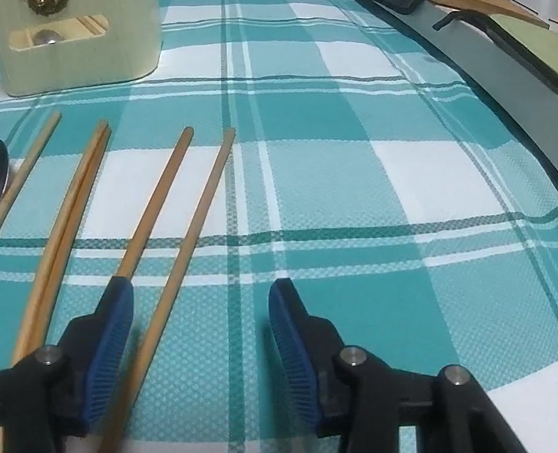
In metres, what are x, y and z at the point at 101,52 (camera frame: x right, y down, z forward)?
(-0.146, -0.147, 0.255)

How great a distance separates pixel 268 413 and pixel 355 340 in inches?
1.86

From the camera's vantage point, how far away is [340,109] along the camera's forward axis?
0.876ft

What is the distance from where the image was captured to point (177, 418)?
119 mm

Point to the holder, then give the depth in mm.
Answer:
(76,16), 224 mm

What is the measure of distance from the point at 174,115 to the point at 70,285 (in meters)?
0.150

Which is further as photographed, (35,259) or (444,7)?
(444,7)

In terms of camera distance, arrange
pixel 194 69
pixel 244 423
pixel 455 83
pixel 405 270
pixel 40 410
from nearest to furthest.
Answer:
pixel 40 410
pixel 244 423
pixel 405 270
pixel 194 69
pixel 455 83

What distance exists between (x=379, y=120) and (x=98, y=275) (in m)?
0.218

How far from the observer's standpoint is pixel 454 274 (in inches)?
6.81

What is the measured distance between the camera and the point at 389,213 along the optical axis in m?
0.198

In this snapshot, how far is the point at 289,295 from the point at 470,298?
110 millimetres

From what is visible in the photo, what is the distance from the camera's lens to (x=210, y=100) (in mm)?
264

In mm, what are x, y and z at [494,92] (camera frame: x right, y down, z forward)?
(210, -115, 283)

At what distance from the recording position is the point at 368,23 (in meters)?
0.442

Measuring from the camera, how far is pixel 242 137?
0.235 metres

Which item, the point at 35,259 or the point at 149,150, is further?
the point at 149,150

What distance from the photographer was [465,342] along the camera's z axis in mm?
148
